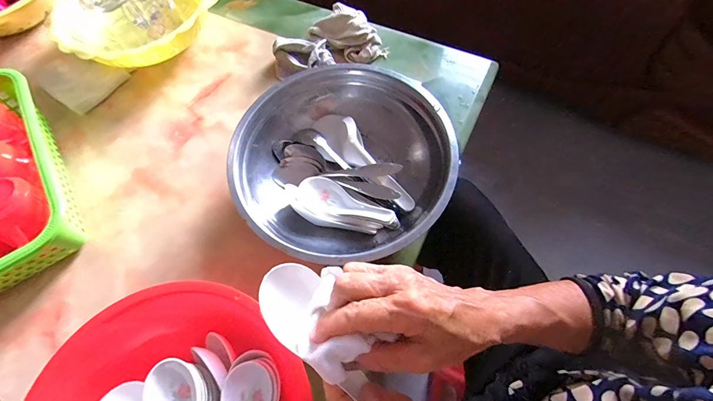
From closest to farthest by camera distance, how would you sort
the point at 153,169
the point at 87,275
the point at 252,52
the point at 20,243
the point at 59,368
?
the point at 59,368, the point at 20,243, the point at 87,275, the point at 153,169, the point at 252,52

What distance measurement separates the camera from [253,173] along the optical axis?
16.21 inches

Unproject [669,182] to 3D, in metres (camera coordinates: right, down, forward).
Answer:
(1.116, -0.064, 1.177)

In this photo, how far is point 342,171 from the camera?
16.75 inches

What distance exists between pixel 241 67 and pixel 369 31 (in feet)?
0.698

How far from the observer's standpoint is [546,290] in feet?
0.942

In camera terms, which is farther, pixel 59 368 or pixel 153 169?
pixel 153 169

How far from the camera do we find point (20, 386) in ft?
1.190

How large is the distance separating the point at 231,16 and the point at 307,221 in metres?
0.413

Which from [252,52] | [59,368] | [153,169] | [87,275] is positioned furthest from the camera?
[252,52]

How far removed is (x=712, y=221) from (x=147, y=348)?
1.738 meters

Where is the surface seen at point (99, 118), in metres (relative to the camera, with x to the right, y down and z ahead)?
(-0.395, -0.126, 0.508)

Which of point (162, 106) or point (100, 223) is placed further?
point (162, 106)

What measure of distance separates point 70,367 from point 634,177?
1.594m

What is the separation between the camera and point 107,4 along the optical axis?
47.5 centimetres

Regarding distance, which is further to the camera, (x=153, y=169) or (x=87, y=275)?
(x=153, y=169)

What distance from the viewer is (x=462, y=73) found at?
1.647 feet

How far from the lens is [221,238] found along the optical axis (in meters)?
0.419

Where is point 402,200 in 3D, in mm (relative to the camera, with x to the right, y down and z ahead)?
(55, 0, 400)

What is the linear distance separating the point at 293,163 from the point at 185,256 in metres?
0.177

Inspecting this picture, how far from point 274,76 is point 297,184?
204 millimetres

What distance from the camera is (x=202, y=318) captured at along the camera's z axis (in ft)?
1.096

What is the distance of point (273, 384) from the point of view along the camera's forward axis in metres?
0.316
